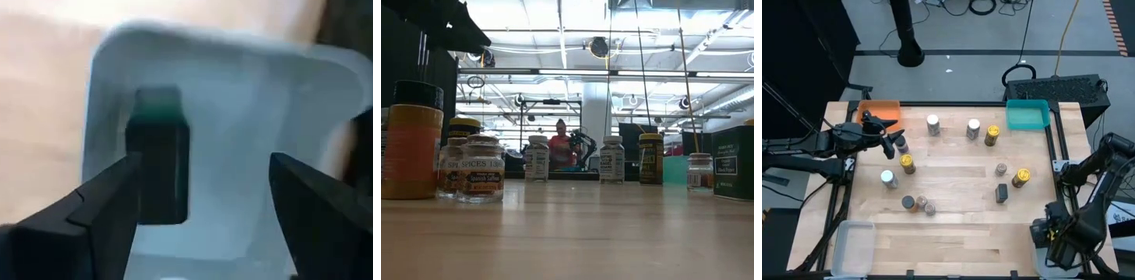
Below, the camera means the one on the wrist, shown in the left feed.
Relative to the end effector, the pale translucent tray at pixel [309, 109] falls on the right.
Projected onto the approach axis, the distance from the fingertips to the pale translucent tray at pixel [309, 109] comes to 109 millimeters.
